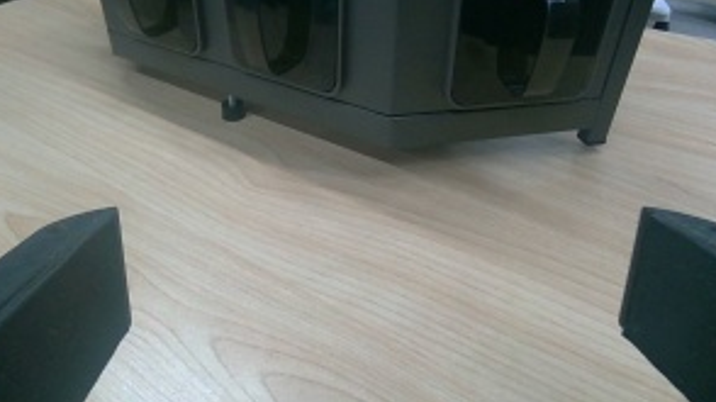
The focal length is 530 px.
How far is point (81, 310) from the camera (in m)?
0.079
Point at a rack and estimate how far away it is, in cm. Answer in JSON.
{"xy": [386, 8], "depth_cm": 25.1}
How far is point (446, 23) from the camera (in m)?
0.255
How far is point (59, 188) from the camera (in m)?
0.300
